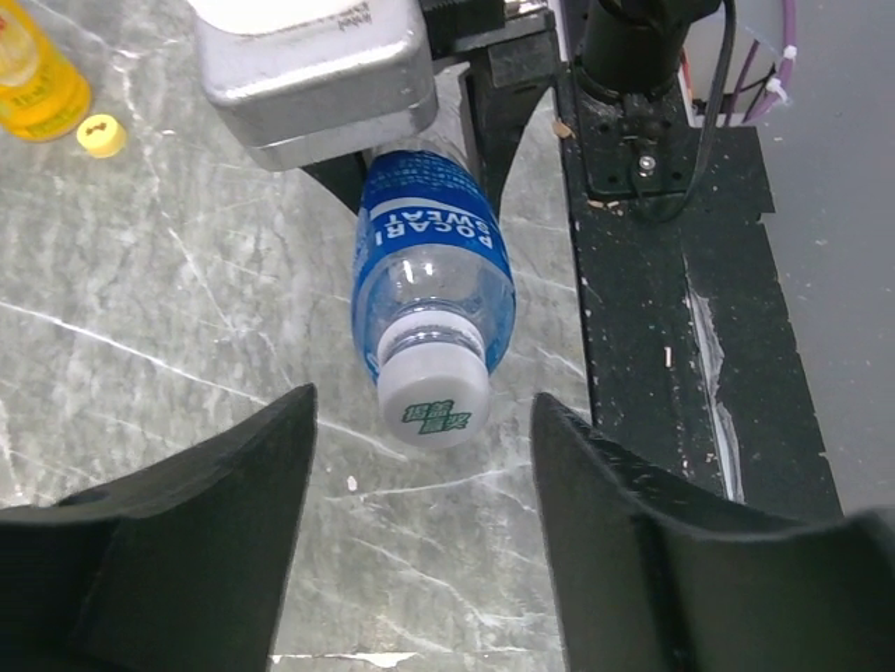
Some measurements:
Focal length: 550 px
If the yellow cap @ column 101, row 133 were shoved straight away from the white cap @ column 434, row 388, which way would it slide in the camera's view, right or left? -> left
If the picture were mirrored horizontally, on which side of the yellow juice bottle @ column 45, row 94 would the blue-labelled bottle @ column 434, row 301 show up, left or right? -> left
If the yellow juice bottle @ column 45, row 94 were turned to face the blue-labelled bottle @ column 434, row 301, would it be facing to the right or left in the photo? -> right
To line the white cap @ column 434, row 388 up horizontally with the yellow cap @ column 101, row 133 in the image, which way should it slide, left or right? -> left
